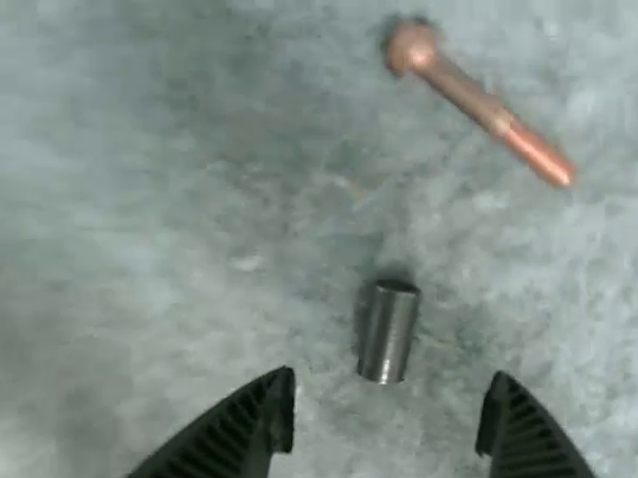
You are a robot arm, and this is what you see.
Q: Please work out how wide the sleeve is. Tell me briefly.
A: Maybe 16 mm.
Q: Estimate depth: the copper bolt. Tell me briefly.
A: Estimated at 170 mm.
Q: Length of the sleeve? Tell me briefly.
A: I'd say 36 mm.
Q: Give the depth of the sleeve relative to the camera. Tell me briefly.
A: 176 mm or so.
